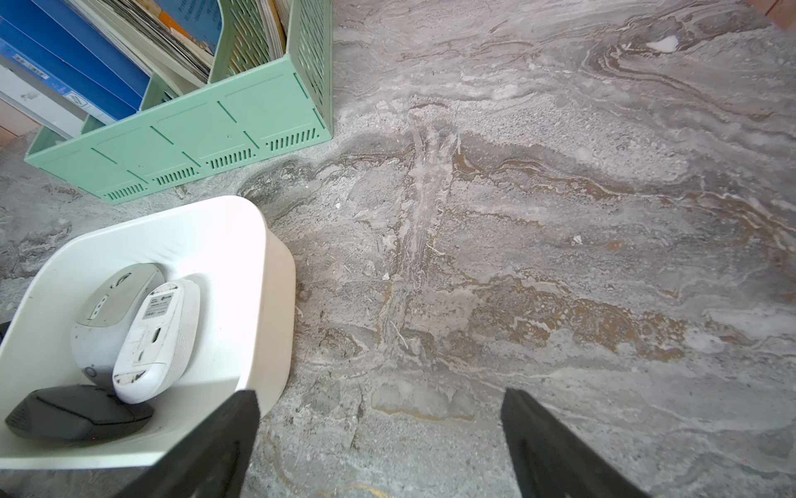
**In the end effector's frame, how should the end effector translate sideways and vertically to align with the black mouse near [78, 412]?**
8.6 inches to the left, 4.0 inches down

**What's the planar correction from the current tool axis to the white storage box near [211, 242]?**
6.7 inches to the left, 1.3 inches down

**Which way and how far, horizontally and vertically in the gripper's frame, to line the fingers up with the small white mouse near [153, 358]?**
7.2 inches to the left, 3.4 inches down

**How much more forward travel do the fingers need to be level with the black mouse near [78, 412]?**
2.5 inches

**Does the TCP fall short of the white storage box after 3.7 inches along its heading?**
yes

